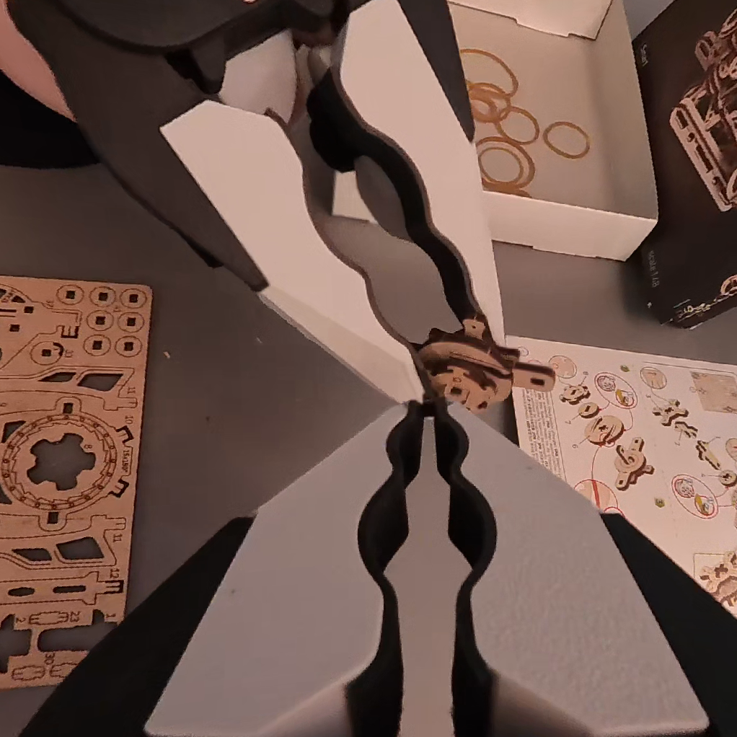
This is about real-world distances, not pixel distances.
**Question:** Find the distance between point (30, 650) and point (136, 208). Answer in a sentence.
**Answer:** They're about 19.7 centimetres apart.

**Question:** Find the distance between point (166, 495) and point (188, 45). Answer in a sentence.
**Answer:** They're about 15.9 centimetres apart.

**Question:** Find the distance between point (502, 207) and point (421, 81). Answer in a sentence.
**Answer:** They're about 14.5 centimetres apart.

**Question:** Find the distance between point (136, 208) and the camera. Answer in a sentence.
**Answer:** Point (136, 208) sits about 30.3 centimetres away.

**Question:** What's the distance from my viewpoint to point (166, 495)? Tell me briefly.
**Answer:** 23.9 centimetres.

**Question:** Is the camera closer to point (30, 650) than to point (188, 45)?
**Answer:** no

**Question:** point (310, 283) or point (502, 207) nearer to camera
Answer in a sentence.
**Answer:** That would be point (310, 283).

